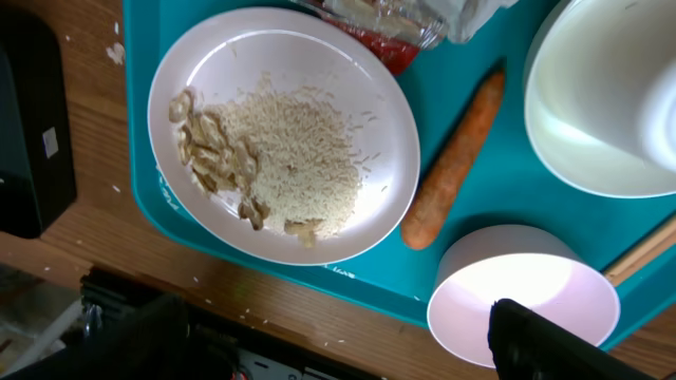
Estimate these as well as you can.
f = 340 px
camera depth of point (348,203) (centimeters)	25.8
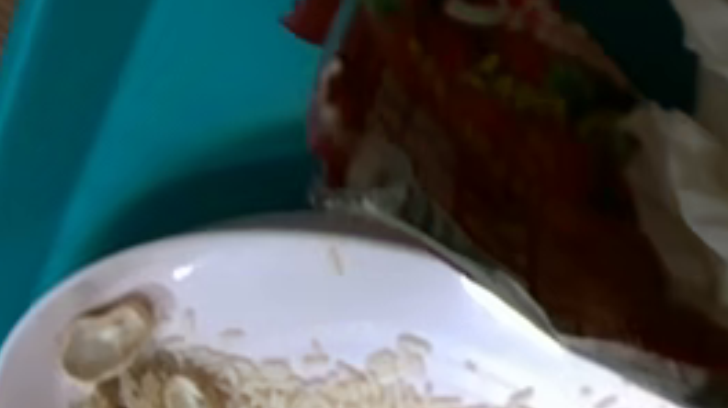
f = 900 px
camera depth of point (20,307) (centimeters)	22.2
